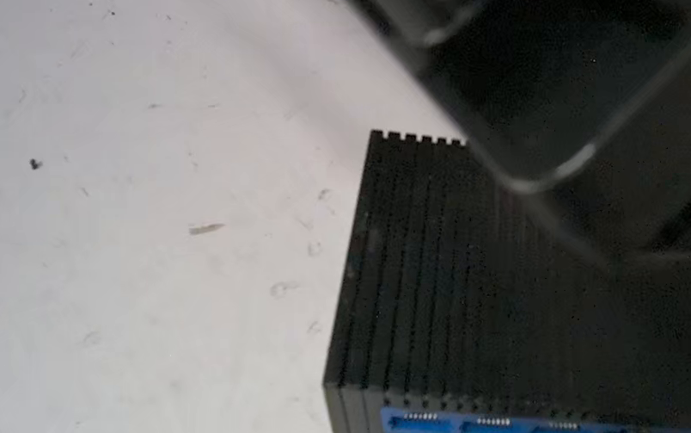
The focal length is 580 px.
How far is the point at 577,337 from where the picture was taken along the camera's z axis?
10.8 centimetres

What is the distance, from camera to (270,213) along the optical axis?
0.562 feet

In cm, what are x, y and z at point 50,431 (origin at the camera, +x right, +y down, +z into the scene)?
(-6.2, 4.5, 13.9)

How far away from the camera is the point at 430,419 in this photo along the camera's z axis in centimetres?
11.2

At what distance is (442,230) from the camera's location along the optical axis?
0.128 metres

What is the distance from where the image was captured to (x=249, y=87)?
0.206 meters

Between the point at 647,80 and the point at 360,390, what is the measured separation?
78 millimetres

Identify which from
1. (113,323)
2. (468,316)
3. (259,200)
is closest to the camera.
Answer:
(468,316)

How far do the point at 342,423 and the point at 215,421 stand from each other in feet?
0.106

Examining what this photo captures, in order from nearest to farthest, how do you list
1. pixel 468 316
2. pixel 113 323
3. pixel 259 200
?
pixel 468 316 → pixel 113 323 → pixel 259 200

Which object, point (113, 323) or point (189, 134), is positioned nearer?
point (113, 323)

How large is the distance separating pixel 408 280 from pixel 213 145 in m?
0.091

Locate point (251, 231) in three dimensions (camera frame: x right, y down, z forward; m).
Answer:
(-0.023, 0.005, 0.168)

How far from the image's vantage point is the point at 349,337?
11.4cm

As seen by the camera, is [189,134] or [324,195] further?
[189,134]

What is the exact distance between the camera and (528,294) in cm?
11.5

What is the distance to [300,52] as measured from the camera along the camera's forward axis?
8.48 inches

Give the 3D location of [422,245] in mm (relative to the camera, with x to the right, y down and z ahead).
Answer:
(17, 6, 126)

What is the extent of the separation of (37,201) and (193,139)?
0.043m

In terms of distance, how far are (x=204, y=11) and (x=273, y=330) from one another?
0.424 feet

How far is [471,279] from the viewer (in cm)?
11.9

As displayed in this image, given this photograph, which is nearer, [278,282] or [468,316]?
[468,316]

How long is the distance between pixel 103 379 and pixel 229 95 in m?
0.094
